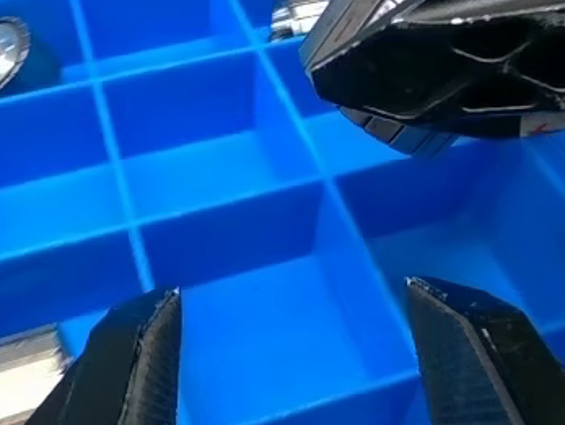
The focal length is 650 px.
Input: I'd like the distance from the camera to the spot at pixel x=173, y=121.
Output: About 20.3cm.
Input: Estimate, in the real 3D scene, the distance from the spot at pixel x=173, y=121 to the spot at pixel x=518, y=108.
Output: About 12.1cm.
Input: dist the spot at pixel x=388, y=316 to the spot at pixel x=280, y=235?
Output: About 4.2cm.
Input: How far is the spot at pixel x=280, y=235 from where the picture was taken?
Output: About 17.6cm.
